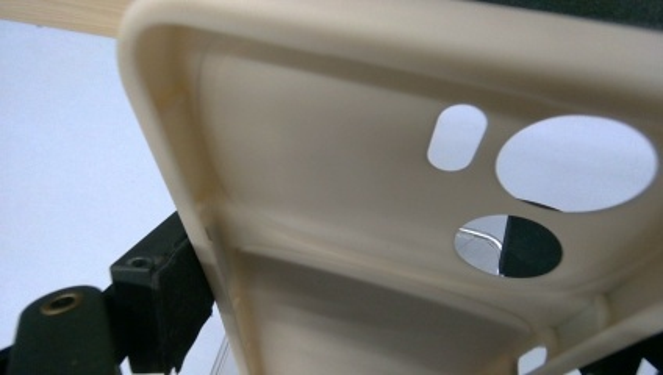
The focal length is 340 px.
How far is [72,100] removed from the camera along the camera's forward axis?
30.9cm

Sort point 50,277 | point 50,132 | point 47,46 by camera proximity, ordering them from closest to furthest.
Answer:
point 50,277
point 50,132
point 47,46

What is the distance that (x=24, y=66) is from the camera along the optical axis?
0.337 metres

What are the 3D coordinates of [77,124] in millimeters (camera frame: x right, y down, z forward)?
(-224, -56, 298)

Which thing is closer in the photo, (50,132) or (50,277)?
(50,277)

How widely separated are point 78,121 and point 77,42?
9.7 centimetres

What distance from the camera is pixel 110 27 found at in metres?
0.339

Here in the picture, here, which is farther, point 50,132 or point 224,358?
point 50,132

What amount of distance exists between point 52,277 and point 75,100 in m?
0.160

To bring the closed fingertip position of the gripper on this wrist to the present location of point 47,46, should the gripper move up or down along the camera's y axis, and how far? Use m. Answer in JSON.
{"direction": "up", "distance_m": 0.150}

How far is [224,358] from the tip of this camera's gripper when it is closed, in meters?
0.154

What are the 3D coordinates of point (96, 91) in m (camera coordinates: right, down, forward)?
(-0.214, -0.088, 0.308)

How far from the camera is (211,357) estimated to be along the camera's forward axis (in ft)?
0.681

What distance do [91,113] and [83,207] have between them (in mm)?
90

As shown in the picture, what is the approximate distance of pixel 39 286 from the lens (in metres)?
0.247

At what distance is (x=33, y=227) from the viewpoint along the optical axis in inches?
10.50

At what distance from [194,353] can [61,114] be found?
25.1 cm

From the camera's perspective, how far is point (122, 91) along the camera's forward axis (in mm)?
302

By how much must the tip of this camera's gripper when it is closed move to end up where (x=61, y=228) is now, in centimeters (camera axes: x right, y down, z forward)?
(-21.8, 2.6, 14.9)

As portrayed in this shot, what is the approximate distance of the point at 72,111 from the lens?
30.4 centimetres

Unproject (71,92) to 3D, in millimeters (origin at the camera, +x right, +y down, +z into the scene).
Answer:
(-241, -87, 313)

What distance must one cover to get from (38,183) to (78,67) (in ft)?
0.389

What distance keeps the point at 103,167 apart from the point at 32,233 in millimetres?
73

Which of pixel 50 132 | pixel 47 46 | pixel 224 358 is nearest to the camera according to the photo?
pixel 224 358

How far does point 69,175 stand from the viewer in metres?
0.279
